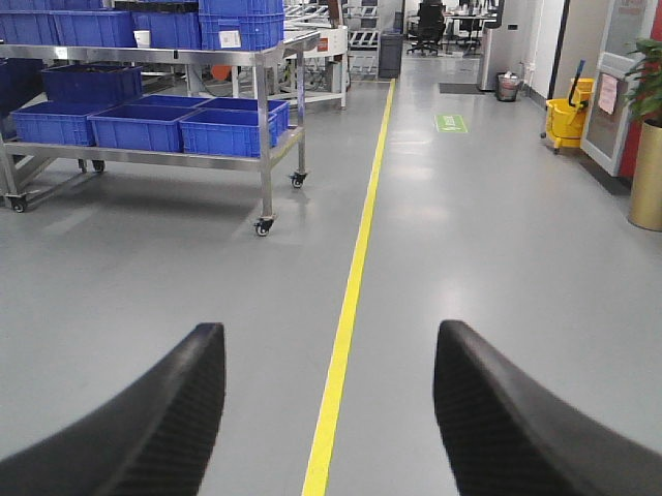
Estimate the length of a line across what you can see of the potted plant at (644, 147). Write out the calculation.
Real size ≈ 96.2 cm
Endpoints: (644, 39), (644, 227)
Size in the image = 227 − 39 = 188 px
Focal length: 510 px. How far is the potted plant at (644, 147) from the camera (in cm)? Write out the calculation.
Depth = focal length × real size ÷ size in the image = 510 × 96.2 ÷ 188 = 261.0 cm
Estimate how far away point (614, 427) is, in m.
1.477
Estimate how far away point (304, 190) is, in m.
3.163
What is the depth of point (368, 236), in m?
2.596
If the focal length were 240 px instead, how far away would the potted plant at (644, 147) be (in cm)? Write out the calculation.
Depth = focal length × real size ÷ size in the image = 240 × 96.2 ÷ 188 = 122.8 cm
